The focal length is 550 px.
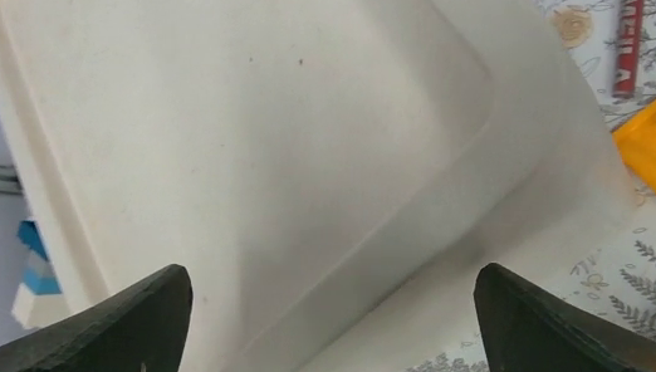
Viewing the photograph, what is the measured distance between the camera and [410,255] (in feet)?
0.450

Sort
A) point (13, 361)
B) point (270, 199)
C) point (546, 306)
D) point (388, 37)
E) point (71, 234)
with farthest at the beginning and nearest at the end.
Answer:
point (71, 234) > point (270, 199) > point (388, 37) > point (546, 306) > point (13, 361)

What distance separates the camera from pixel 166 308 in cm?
12.7

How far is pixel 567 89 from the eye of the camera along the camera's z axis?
122 millimetres

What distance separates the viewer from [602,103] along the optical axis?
0.352m

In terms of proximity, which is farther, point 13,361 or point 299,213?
point 299,213

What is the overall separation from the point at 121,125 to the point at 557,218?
0.565ft

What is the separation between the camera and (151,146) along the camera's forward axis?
0.217 meters

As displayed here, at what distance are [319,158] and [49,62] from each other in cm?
16.4

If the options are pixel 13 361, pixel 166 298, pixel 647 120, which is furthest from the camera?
pixel 647 120

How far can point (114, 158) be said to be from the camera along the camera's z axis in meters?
0.229

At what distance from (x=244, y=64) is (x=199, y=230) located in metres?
0.062

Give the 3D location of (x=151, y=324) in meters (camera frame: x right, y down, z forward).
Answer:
(-0.038, 0.030, 0.116)

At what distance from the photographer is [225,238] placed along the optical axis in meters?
0.192

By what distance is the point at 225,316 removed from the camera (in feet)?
0.615

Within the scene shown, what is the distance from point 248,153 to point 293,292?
0.167 ft

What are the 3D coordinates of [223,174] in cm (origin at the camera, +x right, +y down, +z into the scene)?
(-3.7, -0.4, 19.5)

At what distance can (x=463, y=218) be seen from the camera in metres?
0.131

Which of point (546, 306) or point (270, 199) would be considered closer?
point (546, 306)

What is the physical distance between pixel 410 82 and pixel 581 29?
26.3cm

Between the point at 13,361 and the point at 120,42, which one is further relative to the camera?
the point at 120,42

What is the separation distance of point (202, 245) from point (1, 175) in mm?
658

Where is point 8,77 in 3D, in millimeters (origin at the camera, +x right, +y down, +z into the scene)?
(-157, -53, 270)
